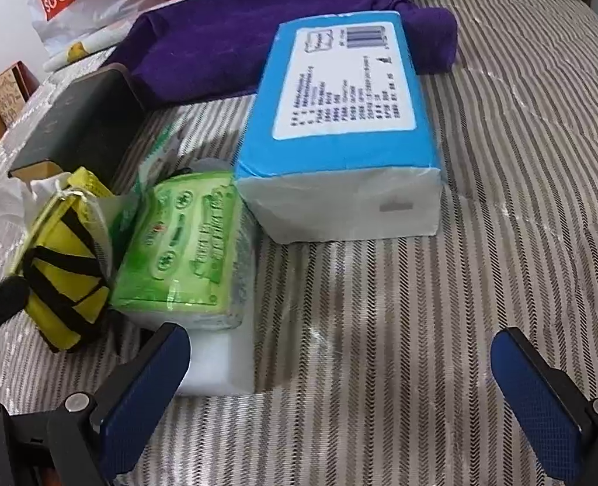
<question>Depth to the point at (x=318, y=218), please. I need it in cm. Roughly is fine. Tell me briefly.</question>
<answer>Around 17 cm.</answer>
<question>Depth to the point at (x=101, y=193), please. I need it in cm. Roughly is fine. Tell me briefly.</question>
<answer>Around 20 cm.</answer>
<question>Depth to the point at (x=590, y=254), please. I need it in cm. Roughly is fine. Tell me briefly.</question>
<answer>Around 15 cm.</answer>
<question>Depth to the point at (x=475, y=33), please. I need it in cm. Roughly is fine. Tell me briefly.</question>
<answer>Around 28 cm.</answer>
